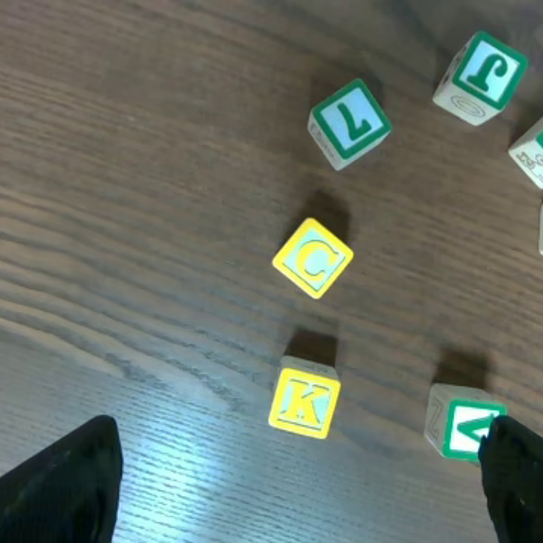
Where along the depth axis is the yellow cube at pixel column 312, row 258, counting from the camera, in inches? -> 9.4 in
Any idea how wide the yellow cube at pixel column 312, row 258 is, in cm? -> 3.0 cm
